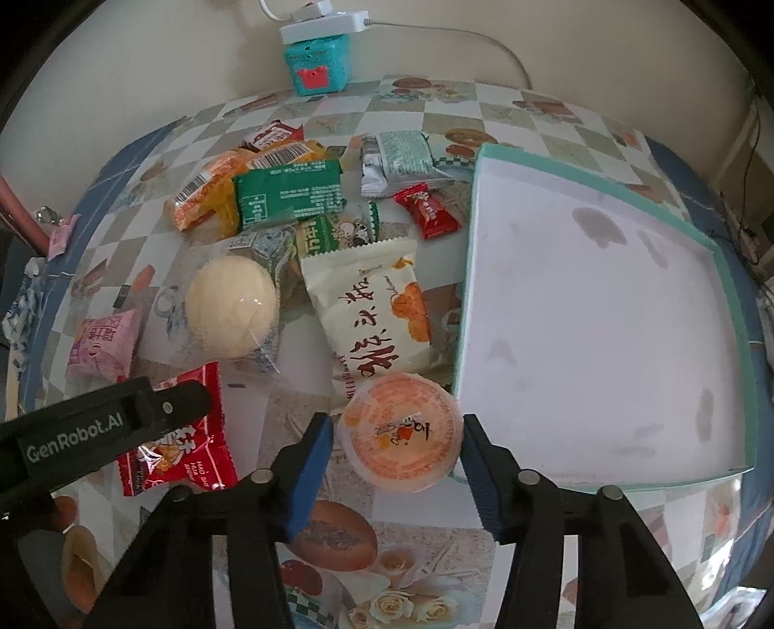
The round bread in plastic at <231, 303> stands 4 cm high.
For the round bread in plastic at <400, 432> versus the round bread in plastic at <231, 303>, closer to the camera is the round bread in plastic at <400, 432>.
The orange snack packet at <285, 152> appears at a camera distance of 18 cm.
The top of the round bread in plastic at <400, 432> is 4 cm above the work surface.
